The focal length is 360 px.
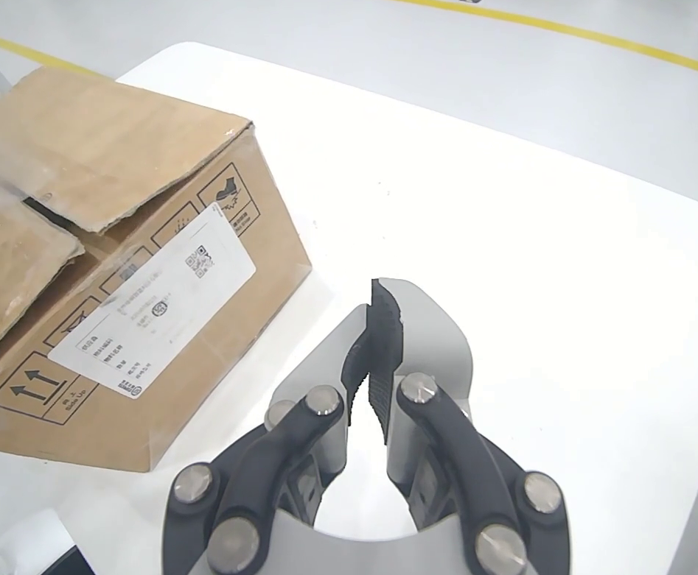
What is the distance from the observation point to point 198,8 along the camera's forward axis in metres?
2.485

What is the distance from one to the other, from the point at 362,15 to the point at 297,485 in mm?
2526

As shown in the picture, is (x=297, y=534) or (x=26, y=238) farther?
(x=26, y=238)

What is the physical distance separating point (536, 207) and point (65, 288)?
15.82 inches

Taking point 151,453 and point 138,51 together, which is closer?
point 151,453

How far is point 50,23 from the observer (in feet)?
9.595

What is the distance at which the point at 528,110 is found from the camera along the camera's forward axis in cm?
139.9

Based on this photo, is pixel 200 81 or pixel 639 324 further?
pixel 200 81

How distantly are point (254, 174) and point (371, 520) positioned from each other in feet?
0.871

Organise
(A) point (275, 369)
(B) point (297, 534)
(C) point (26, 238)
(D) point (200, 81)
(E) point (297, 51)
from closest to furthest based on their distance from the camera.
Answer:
(B) point (297, 534) → (C) point (26, 238) → (A) point (275, 369) → (D) point (200, 81) → (E) point (297, 51)

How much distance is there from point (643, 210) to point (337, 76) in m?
1.710

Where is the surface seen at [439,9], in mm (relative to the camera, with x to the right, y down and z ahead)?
(489, -1534, 1948)

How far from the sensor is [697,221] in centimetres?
32.6

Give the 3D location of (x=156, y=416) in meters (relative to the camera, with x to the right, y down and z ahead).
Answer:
(-0.151, 0.101, 0.276)

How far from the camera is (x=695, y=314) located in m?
0.279

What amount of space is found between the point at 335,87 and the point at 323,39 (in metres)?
1.743

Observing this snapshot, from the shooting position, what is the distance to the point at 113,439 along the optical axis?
0.250 metres

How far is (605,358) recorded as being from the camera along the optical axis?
0.276 meters

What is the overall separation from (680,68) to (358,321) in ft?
7.220

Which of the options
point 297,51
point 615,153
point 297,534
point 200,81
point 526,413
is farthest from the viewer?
point 297,51

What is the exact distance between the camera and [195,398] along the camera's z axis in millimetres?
306

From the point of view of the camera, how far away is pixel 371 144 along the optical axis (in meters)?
0.468

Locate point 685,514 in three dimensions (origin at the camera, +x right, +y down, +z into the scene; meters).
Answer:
(0.238, 0.161, 0.209)
